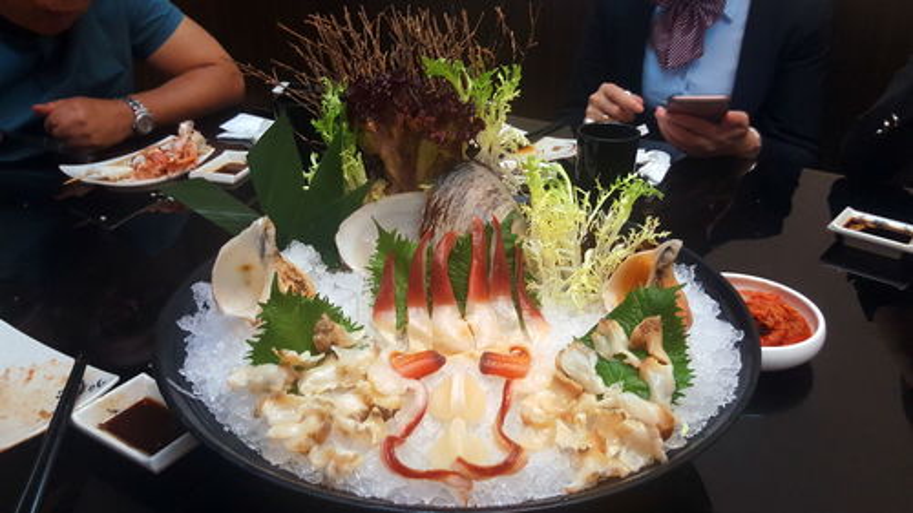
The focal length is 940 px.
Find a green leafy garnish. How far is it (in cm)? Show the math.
Pixel: (300, 194)
Edges: (267, 130), (338, 263)
Span in pixels = sqrt((338 - 267)^2 + (263 - 130)^2) = 151 px
Real span ≈ 12.5 cm
Depth = focal length * real span / span in pixels = 940 * 12.5 / 151 = 77.8 cm
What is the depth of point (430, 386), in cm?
59.4
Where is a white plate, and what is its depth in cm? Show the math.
Pixel: (123, 168)
Edges: (61, 170), (214, 150)
Span in pixels = sqrt((214 - 61)^2 + (170 - 150)^2) = 154 px
Real span ≈ 16.7 cm
Depth = focal length * real span / span in pixels = 940 * 16.7 / 154 = 101.9 cm
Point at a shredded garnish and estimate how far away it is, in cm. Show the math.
Pixel: (579, 232)
Edges: (550, 300), (599, 185)
Span in pixels = sqrt((599 - 550)^2 + (300 - 185)^2) = 125 px
Real span ≈ 9.9 cm
Depth = focal length * real span / span in pixels = 940 * 9.9 / 125 = 74.4 cm
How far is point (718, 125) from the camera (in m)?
1.01
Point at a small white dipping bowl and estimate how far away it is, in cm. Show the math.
Pixel: (121, 404)
Edges: (95, 400), (181, 455)
Span in pixels = sqrt((181 - 95)^2 + (455 - 400)^2) = 102 px
Real span ≈ 6.8 cm
Depth = focal length * real span / span in pixels = 940 * 6.8 / 102 = 62.7 cm
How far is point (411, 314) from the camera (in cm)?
64.5
